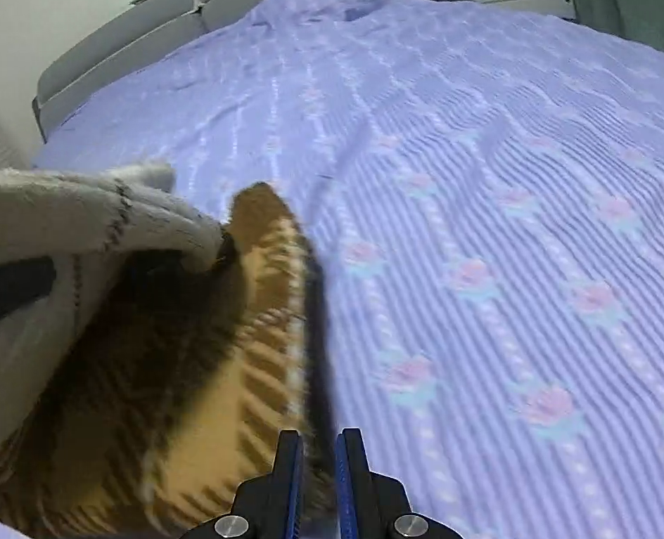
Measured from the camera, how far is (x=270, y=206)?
276 mm

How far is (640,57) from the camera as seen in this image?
38.5 cm

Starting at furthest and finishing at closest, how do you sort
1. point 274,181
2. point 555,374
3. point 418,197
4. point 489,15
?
point 489,15
point 274,181
point 418,197
point 555,374

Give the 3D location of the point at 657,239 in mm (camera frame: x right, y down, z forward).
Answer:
(184, -23, 194)

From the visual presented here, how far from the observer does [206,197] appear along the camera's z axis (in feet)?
1.323

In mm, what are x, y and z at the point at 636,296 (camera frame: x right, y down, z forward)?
(152, 8, 177)

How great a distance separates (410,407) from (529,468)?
0.192 feet

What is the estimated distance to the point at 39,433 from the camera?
0.201 m

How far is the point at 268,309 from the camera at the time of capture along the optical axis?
203 mm

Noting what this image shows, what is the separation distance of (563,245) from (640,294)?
2.04 inches

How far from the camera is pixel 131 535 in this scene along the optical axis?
166mm

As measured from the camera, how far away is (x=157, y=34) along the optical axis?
153.6 cm

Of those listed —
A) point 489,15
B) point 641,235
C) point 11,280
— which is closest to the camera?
point 11,280

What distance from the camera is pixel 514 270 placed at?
21.4cm

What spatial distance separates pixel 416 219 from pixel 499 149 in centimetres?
9.8

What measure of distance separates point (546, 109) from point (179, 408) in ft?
1.170

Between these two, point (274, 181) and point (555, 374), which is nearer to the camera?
point (555, 374)

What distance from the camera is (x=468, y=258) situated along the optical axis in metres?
0.231

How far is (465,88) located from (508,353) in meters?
0.324

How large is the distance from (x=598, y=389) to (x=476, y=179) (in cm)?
16.6

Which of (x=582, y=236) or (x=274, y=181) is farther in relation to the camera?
(x=274, y=181)

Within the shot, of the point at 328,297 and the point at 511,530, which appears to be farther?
the point at 328,297

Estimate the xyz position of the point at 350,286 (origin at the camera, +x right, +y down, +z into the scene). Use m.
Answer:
(0.011, 0.009, 0.245)
